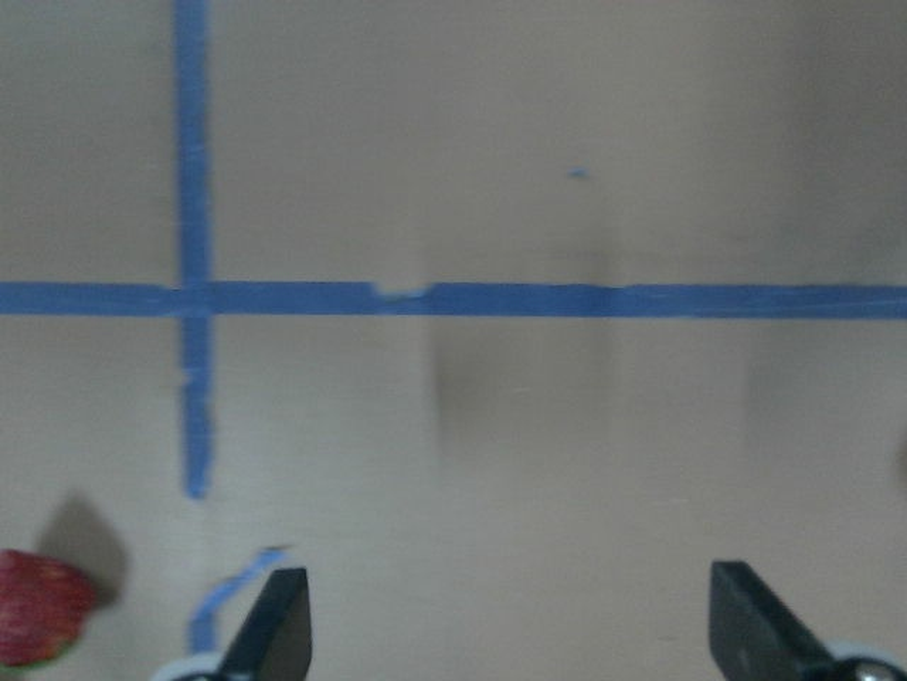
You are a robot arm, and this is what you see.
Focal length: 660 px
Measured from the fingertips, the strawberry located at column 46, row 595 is 13.3cm away.
